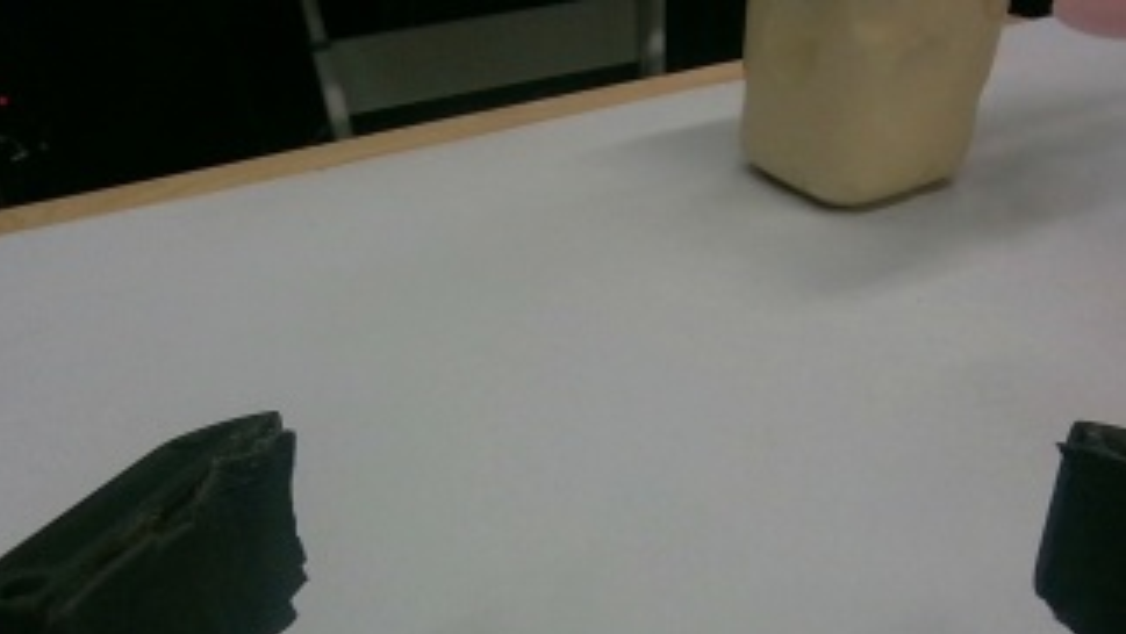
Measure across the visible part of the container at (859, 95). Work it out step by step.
Actual size ≈ 9.7 cm
Edges: (744, 104), (977, 104)
Size in pixels = 977 - 744 = 233 px
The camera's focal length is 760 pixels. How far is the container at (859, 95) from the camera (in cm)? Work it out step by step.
Depth = focal length · actual size / size in pixels = 760 · 9.7 / 233 = 31.6 cm
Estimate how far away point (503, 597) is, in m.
0.18
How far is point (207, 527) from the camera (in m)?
0.07
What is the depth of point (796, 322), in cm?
26.6
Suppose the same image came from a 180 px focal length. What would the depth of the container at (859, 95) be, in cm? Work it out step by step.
Depth = focal length · actual size / size in pixels = 180 · 9.7 / 233 = 7.5 cm
